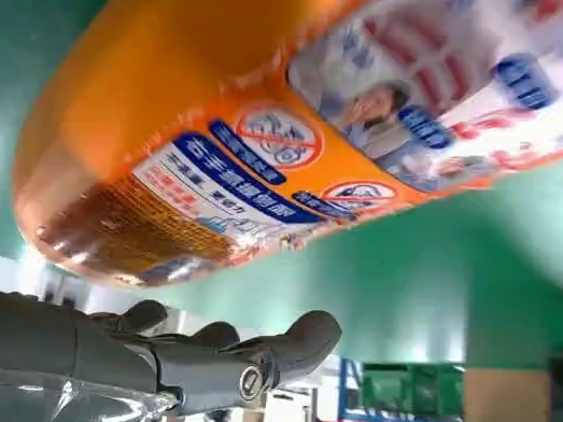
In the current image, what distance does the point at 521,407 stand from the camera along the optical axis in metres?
0.664

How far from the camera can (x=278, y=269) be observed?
0.358 m

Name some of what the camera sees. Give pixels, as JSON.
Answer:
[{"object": "orange bottle", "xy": [279, 108]}]

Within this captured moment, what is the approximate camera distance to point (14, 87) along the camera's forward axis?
0.568ft

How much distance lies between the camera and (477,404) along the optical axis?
0.714 meters

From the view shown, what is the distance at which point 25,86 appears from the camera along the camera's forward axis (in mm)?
172
